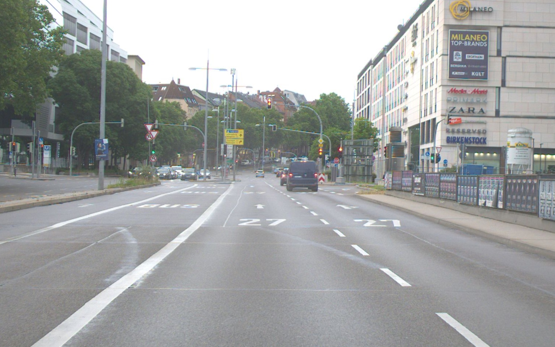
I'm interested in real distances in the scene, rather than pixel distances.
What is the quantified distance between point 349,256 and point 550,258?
11.9ft

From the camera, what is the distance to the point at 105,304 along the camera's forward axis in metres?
14.2

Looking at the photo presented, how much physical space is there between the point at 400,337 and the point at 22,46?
71.0 m

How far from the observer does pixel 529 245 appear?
79.9 feet

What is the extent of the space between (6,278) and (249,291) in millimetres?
3907

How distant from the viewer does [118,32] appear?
2804 inches

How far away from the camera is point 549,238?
88.1ft

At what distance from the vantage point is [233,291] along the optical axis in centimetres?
1597

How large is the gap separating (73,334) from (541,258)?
12.8 m

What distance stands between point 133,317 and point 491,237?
16.8m

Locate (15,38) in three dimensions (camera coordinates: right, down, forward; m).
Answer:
(-16.59, -8.49, 80.07)

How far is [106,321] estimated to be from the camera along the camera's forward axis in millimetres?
12676

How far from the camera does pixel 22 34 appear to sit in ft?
257

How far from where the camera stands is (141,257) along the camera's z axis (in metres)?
21.8

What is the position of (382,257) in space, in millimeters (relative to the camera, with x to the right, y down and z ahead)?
(1870, 1475, 22400)

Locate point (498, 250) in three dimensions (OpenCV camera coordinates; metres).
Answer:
(4.42, 1.52, 25.07)

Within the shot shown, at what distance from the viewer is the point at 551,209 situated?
95.0ft
